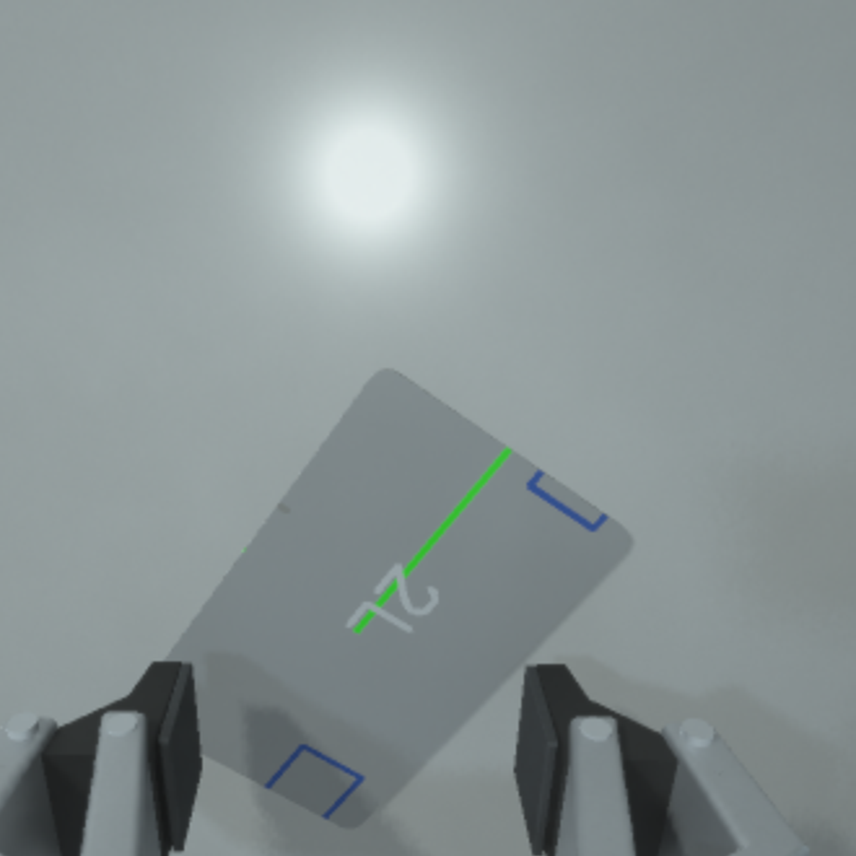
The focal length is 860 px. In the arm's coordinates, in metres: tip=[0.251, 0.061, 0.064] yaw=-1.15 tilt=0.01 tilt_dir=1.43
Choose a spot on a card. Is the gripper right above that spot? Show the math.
Card: at (385, 600)
Spot straight below the gripper: (358, 679)
Error right in the image ≈ 0.005 m
Error up in the image ≈ 0.018 m
Image right, in the arm's axes = (cos(yaw), sin(yaw)) = (cos(-1.15), sin(-1.15)) = (0.408, -0.913)
Image up, in the arm's axes = (-sin(yaw), cos(yaw)) = (0.913, 0.408)
Move = error right × image right + error up × image up = 0.005 × (0.408, -0.913) + 0.018 × (0.913, 0.408) = (0.018, 0.003) m
Target = tip + move = (0.251, 0.061) + (0.018, 0.003) = (0.269, 0.064) m
Distance to move = √(0.018² + 0.003²) = 0.018 m
Lined up (within 0.02 m)? 0.018 < 0.02, so yes
